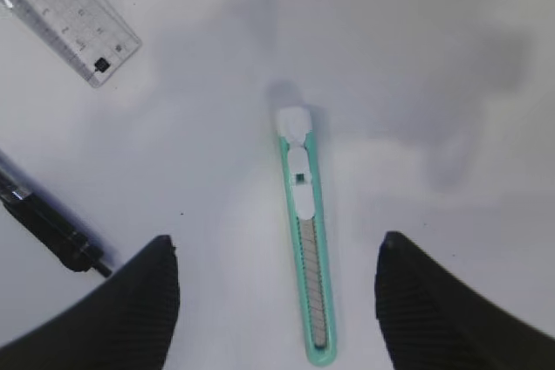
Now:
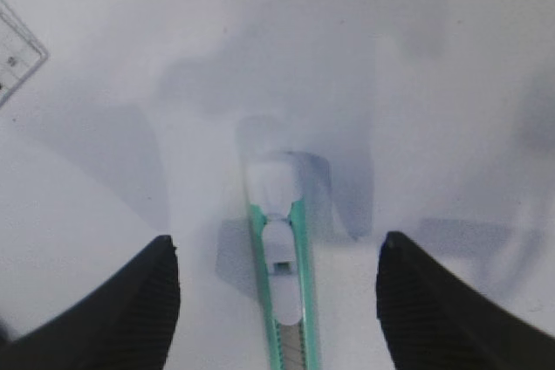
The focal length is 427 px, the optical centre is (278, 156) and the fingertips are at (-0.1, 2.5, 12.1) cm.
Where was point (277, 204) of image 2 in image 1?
[296, 135]
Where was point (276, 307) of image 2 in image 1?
[296, 207]
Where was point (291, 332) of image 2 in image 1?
[307, 225]
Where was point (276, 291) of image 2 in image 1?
[296, 196]
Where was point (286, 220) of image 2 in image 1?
[302, 146]
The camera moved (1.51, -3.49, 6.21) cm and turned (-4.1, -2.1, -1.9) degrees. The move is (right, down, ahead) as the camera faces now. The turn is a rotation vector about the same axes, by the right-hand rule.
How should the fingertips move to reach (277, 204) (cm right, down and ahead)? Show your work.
Same point in image 1: (296, 135)
Lens distortion: small
Without the rotation = (296, 135) rotated by (4.1, 2.1, 1.9) degrees = (313, 105)
Parallax in y = 105 − 204 = -99 px
Pixels from centre = 105 − 156 = -51 px
Depth = (focal length × move down − pixels from centre × move ahead) / parallax = (427 × (-3.49) − (-51) × 6.21) / (-99) = (-1490.23 − (-316.71)) / (-99) = -1173.52 / (-99) = 11.9 cm
Right of the camera = (x − centre x) × depth / focal length = (277 − 278) × 11.9 / 427 = 0.0 cm
Down from the camera = (y − centre y) × depth / focal length = (204 − 156) × 11.9 / 427 = 1.3 cm
From the fingertips = (right, down, depth) − fingertips = (0.0, 1.3, 11.9) − (-0.1, 2.5, 12.1) = (0.1, -1.2, -0.2) cm
If I closed now, would that point be between the fingertips? maybe
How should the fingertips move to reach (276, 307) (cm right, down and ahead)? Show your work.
Same point in image 1: (296, 207)
Lens distortion: small
Without the rotation = (296, 207) rotated by (4.1, 2.1, 1.9) degrees = (310, 177)
Parallax in y = 177 − 307 = -130 px
Pixels from centre = 177 − 156 = 21 px
Depth = (focal length × move down − pixels from centre × move ahead) / parallax = (427 × (-3.49) − 21 × 6.21) / (-130) = (-1490.23 − 130.41) / (-130) = -1620.64 / (-130) = 12.5 cm
Right of the camera = (x − centre x) × depth / focal length = (276 − 278) × 12.5 / 427 = -0.1 cm
Down from the camera = (y − centre y) × depth / focal length = (307 − 156) × 12.5 / 427 = 4.4 cm
From the fingertips = (right, down, depth) − fingertips = (-0.1, 4.4, 12.5) − (-0.1, 2.5, 12.1) = (0.0, 1.9, 0.4) cm
If I closed now, would that point be between the fingertips? no
